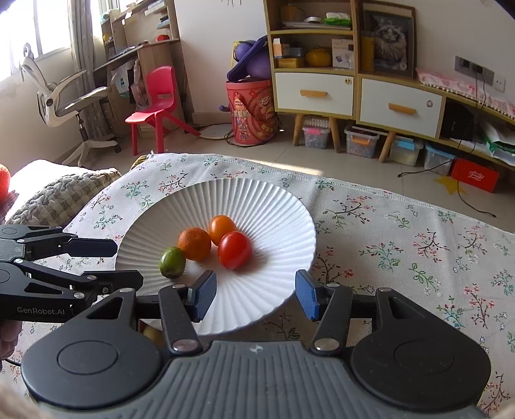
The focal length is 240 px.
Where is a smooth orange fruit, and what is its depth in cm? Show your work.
Location: (222, 224)
Edge pixels: (209, 235), (231, 219)
Size in pixels = √((231 − 209)² + (235 − 219)²) = 27 px
True size ≈ 3.0 cm
Distance = focal length × true size / size in pixels = 240 × 3.0 / 27 = 26.7 cm
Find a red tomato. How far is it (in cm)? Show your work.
Location: (234, 249)
Edge pixels: (229, 232), (240, 266)
Size in pixels = √((240 − 229)² + (266 − 232)²) = 36 px
True size ≈ 3.6 cm
Distance = focal length × true size / size in pixels = 240 × 3.6 / 36 = 24.0 cm
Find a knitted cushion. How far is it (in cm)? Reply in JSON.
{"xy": [61, 196], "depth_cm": 36.3}
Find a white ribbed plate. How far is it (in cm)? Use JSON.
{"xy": [276, 206], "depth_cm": 27.2}
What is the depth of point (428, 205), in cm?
29.9
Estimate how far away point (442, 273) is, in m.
0.21
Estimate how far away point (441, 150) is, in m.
0.82
